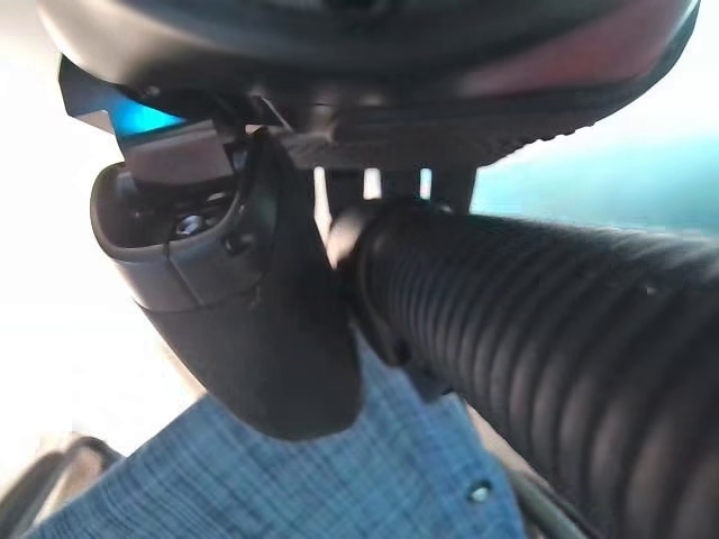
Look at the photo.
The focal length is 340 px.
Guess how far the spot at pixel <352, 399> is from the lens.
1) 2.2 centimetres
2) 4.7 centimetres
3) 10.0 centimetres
3
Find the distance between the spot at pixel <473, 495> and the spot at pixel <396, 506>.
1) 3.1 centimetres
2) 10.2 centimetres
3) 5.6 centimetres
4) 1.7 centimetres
3
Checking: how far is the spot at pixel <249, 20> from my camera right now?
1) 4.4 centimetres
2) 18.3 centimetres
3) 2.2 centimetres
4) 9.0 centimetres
1
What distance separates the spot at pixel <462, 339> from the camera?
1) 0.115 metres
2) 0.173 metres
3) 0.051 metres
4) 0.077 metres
4
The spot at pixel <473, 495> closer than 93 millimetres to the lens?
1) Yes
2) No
2
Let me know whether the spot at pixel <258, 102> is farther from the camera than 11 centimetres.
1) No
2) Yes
1
